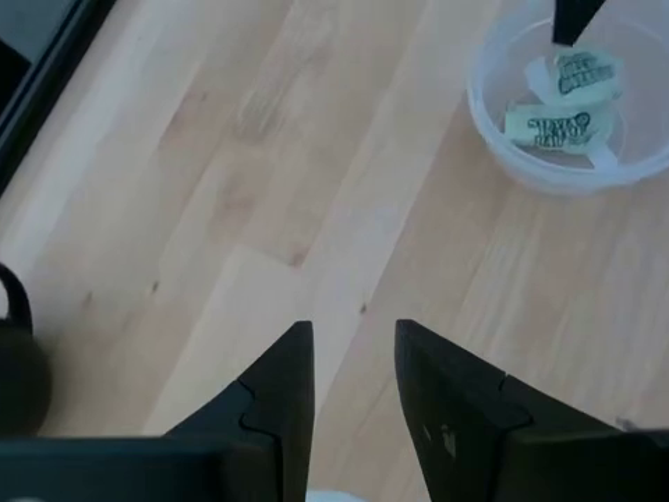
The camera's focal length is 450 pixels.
1. How far does the point at (540, 246) lie from the point of view of this shot? In cm, please.
Roughly 24.9 centimetres from the viewpoint.
2. How far is the point at (109, 73) from where the picture was taken? In cm, please.
Roughly 35.1 centimetres.
3. Out of the point at (502, 144) and the point at (390, 115), which is closer in?
The point at (502, 144) is closer to the camera.
4. Find the distance between the point at (438, 195) and the camera. In cm, please.
Close to 26.9 centimetres.
